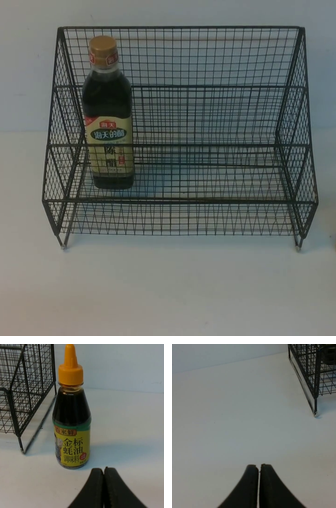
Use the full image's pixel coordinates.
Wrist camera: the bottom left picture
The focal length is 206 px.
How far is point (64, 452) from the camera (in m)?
0.340
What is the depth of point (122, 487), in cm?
9.1
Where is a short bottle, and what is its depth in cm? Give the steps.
Location: (71, 423)
Endpoints: (54, 406), (88, 406)
Size in the image = 88 - 54 = 34 px
Actual size ≈ 5.0 cm
Distance from the camera = focal length × actual size / size in the image = 206 × 5.0 / 34 = 30.3 cm
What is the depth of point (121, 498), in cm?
8.2
